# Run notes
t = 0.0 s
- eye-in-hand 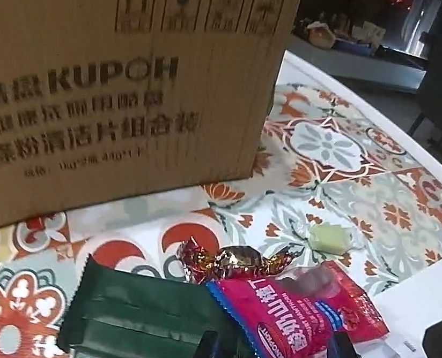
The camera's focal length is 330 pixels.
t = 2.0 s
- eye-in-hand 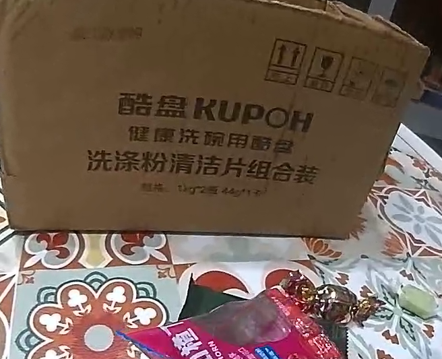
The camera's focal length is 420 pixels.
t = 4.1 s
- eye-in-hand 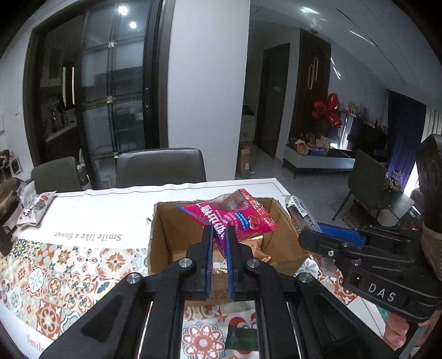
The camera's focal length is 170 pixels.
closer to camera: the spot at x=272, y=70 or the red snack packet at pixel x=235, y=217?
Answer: The red snack packet at pixel x=235, y=217 sits closer.
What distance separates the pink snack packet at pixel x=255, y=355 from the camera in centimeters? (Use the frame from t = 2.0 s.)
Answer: Looks like 12.7 centimetres.
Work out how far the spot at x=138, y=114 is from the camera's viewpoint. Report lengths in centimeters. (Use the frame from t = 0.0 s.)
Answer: Roughly 17.2 centimetres.
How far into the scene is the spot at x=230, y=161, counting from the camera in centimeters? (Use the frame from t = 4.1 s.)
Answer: About 150.9 centimetres from the camera.
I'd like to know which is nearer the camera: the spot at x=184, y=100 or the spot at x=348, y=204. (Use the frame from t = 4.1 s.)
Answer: Looks like the spot at x=184, y=100.
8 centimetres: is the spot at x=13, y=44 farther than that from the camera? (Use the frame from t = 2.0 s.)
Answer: Yep
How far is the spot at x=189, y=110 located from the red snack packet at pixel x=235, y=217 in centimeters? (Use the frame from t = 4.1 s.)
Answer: Straight line: 123.9 centimetres.
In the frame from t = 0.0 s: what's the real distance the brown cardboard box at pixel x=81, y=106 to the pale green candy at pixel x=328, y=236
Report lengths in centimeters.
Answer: Approximately 15.9 centimetres.
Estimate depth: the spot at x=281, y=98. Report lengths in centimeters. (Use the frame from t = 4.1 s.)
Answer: Depth: 239.8 centimetres.
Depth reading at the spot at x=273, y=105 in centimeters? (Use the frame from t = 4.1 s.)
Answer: 271.0 centimetres.
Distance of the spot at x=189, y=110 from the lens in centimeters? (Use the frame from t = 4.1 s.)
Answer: It's about 118.6 centimetres away.
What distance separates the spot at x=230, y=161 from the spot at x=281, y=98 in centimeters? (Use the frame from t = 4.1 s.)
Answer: About 178.6 centimetres apart.
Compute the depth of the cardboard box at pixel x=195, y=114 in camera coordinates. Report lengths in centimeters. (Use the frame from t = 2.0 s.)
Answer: It's 21.3 centimetres away.
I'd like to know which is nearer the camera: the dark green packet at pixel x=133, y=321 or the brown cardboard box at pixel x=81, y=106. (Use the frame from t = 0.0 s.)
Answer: The dark green packet is nearer.
